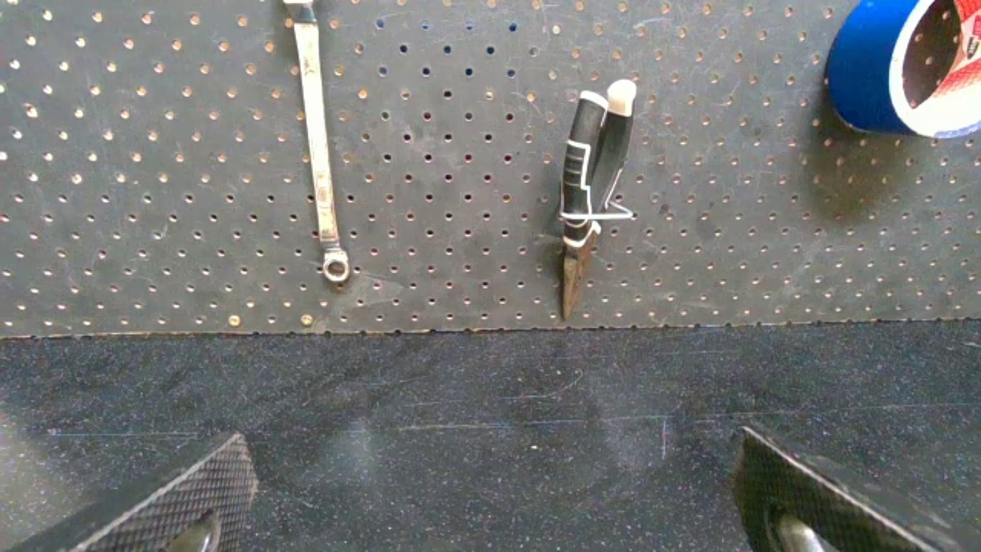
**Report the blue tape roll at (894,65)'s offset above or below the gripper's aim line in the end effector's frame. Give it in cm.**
up 5.7 centimeters

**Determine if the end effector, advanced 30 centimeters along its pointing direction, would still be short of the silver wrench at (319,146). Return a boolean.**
false

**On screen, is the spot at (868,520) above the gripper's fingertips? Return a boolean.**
false

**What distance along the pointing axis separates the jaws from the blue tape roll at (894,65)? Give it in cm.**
24.4 centimeters

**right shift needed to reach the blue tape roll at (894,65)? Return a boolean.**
true

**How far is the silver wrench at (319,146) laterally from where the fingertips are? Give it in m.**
left 0.116 meters

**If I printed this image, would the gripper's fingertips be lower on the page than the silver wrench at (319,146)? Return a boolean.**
true

